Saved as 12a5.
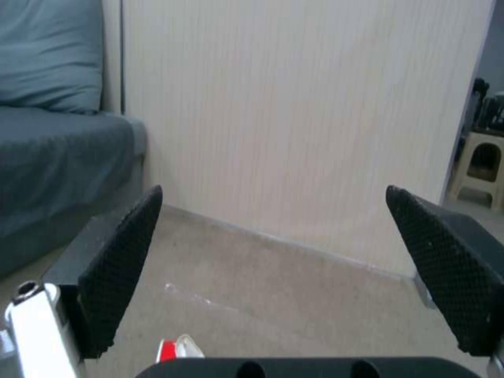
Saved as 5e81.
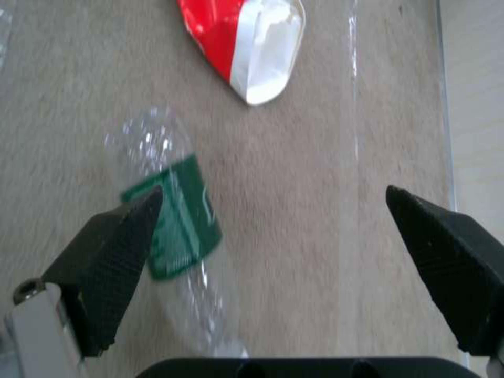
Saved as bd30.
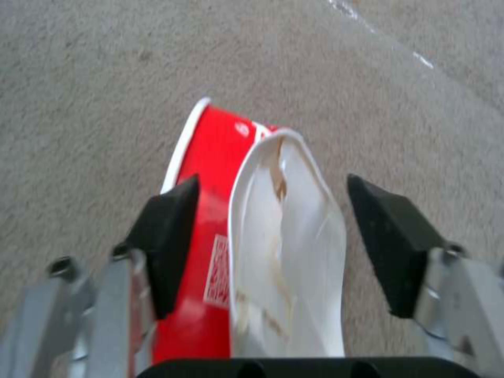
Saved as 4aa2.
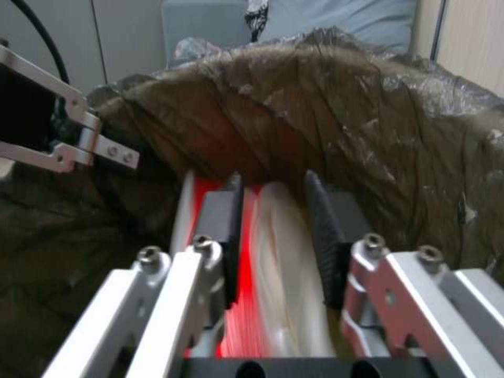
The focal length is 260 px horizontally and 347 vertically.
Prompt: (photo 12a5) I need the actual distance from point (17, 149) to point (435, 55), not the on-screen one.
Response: 117.5 cm.

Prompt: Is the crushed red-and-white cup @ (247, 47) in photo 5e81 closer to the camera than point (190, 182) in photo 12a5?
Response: Yes.

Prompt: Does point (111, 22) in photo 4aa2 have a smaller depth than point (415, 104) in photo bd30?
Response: No.

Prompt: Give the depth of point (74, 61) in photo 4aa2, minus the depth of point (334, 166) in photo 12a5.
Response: 48.8 cm.

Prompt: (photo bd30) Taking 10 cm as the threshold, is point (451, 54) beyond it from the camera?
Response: Yes.

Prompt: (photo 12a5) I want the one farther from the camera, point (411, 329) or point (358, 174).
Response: Point (358, 174).

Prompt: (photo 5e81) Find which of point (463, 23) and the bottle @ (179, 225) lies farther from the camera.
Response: Point (463, 23).

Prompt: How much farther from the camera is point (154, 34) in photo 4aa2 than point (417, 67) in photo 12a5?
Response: 75.3 cm.

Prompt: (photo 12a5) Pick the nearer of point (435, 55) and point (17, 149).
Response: Point (17, 149).

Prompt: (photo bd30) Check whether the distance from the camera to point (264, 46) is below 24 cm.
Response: Yes.

